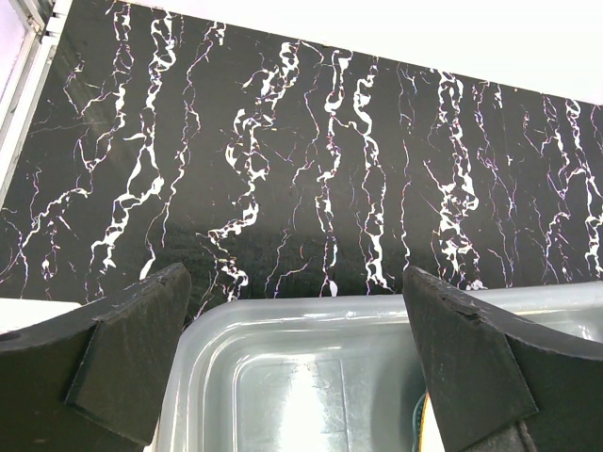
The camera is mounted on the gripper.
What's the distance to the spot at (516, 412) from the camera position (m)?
0.074 m
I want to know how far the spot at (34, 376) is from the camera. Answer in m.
0.061 m
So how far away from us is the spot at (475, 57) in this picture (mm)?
515 mm
